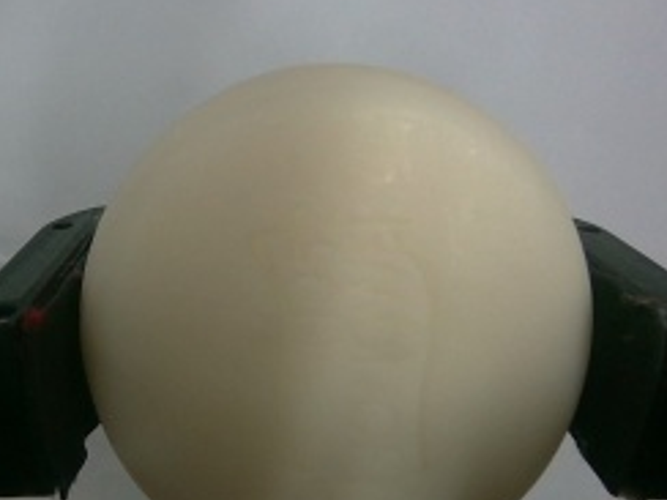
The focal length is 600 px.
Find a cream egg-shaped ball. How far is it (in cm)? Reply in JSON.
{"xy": [337, 301], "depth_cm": 6.7}
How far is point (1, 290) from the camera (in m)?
0.074
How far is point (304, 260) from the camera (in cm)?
6.7
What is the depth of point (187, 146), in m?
0.072
